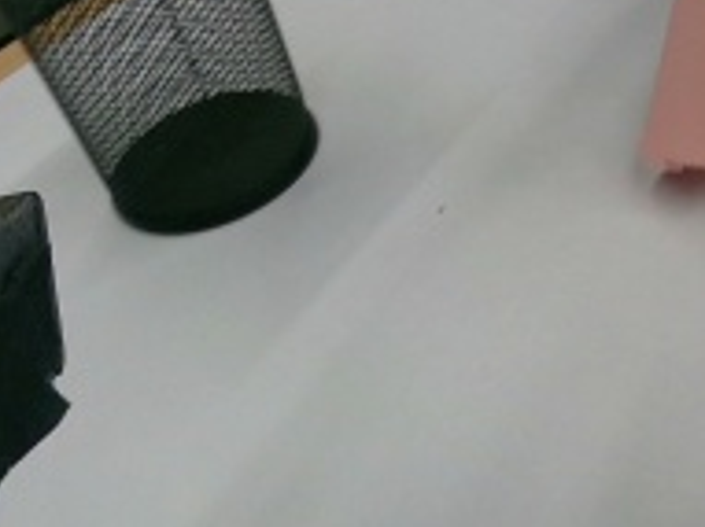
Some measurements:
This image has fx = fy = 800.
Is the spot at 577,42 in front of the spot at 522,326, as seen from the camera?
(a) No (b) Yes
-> (a) No
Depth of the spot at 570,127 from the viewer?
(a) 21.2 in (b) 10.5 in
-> (b) 10.5 in
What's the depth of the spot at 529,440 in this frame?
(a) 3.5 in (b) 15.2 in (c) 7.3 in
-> (c) 7.3 in
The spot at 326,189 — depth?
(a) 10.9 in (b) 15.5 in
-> (a) 10.9 in
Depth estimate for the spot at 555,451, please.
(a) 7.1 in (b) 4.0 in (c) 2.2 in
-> (a) 7.1 in
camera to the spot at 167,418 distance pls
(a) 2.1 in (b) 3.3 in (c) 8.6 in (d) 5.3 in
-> (c) 8.6 in
